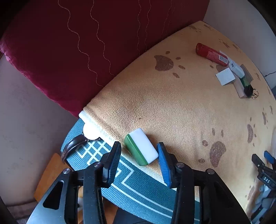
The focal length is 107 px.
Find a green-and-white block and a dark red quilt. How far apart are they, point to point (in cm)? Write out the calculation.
Green-and-white block: pixel (143, 146), depth ~ 11.1 cm
Dark red quilt: pixel (86, 51), depth ~ 10.1 cm
Gap in the image plane ~ 13.1 cm
Depth gap = 11.1 - 10.1 = 1.0 cm
Straight-line distance = sqrt(gap in the image plane**2 + depth gap**2) = sqrt(13.1**2 + 1.0**2) = 13.1 cm
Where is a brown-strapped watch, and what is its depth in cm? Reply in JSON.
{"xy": [77, 144], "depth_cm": 13.3}
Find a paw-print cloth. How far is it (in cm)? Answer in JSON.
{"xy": [172, 107], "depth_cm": 15.3}
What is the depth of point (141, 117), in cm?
14.8
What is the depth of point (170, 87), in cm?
16.3
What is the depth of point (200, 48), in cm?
17.1
